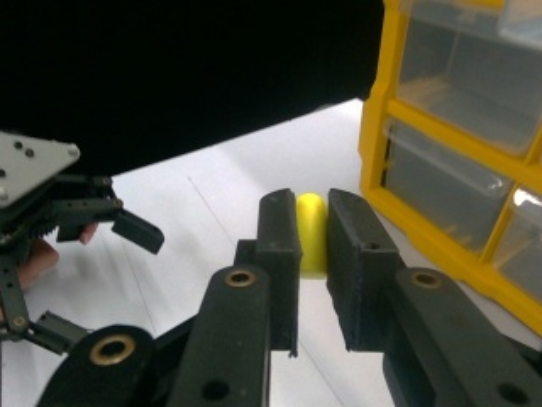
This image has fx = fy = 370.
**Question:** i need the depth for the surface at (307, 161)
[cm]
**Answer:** 45.9 cm.

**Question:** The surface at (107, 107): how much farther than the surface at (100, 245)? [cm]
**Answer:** 81.7 cm.

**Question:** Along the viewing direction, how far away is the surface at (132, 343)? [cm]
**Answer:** 5.7 cm.

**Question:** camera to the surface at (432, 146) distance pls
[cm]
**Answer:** 28.9 cm.

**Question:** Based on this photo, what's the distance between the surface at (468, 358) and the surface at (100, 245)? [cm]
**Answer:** 37.2 cm.

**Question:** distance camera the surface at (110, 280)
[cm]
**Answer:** 33.1 cm.

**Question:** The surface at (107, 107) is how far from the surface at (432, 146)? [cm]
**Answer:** 113.7 cm.

